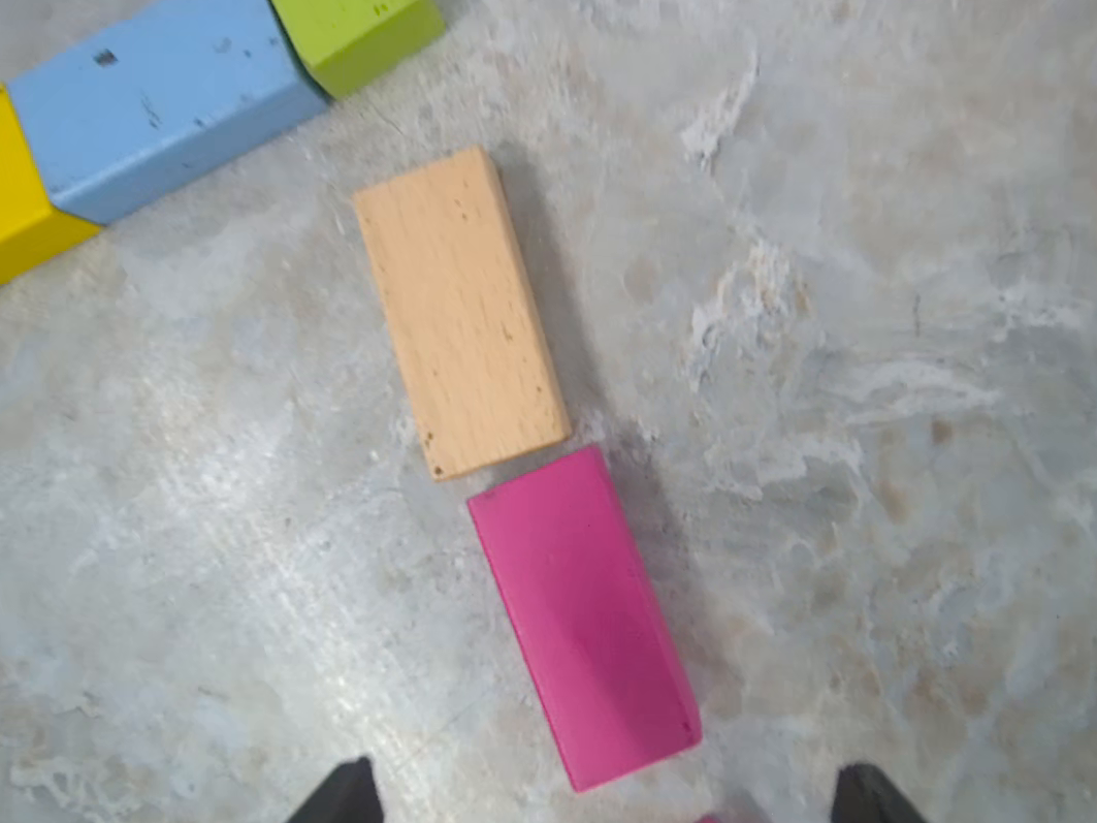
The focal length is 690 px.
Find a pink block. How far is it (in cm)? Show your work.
Position in the image: (602, 659)
Endpoints: (519, 643), (653, 593)
Size in pixels = sqrt((653 - 519)^2 + (643 - 593)^2) = 143 px
Actual size: about 2.9 cm
Distance from the camera = focal length * actual size / size in pixels = 690 * 2.9 / 143 = 14.0 cm
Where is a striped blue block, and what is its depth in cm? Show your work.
Position in the image: (182, 87)
Endpoints: (35, 164), (282, 33)
Size in pixels = sqrt((282 - 35)^2 + (164 - 33)^2) = 280 px
Actual size: about 6.0 cm
Distance from the camera = focal length * actual size / size in pixels = 690 * 6.0 / 280 = 14.8 cm
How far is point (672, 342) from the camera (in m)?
0.157
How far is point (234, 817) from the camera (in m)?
0.162
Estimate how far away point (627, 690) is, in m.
0.141
